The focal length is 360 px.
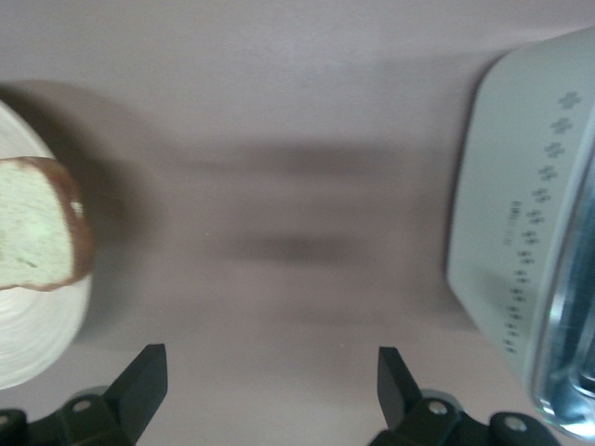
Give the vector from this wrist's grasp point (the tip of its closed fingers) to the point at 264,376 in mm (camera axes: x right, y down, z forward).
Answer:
(-33, 128, 279)

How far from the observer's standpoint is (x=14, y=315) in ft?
1.329

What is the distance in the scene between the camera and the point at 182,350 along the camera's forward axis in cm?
43.6

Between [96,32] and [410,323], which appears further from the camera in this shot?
[410,323]

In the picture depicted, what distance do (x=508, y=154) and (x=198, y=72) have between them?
10.69 inches

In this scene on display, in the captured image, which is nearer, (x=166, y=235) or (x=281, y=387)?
(x=166, y=235)

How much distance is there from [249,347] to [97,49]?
351 mm

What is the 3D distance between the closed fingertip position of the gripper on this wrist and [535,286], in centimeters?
16.0

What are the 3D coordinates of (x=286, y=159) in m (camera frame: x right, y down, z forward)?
(-0.013, -0.064, 0.356)

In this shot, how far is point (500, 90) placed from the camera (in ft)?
0.896

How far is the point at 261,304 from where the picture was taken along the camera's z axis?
0.410 meters

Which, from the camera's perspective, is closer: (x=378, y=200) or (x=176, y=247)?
(x=378, y=200)

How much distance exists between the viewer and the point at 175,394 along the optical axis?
45.9cm

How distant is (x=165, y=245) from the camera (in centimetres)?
39.2

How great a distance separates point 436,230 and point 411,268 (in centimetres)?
4.8

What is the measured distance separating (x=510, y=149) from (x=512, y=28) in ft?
0.453

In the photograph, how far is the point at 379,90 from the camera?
33.1 cm

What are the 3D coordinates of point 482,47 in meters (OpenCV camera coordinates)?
(0.161, -0.156, 0.315)

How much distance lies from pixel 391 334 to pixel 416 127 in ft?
0.755

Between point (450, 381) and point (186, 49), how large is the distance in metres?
0.463

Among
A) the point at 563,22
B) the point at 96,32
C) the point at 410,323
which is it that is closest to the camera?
the point at 563,22

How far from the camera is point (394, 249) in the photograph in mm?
380

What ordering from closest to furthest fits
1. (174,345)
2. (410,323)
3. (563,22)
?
1. (563,22)
2. (410,323)
3. (174,345)

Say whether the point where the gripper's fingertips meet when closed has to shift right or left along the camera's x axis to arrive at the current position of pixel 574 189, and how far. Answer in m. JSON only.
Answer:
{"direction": "right", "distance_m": 0.151}

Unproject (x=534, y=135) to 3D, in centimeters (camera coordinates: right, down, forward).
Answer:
(14.5, -5.5, 22.0)

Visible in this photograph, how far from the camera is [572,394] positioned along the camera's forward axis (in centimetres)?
20.8

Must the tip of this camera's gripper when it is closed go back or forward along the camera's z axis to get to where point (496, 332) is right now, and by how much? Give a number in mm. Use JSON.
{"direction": "forward", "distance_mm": 97}
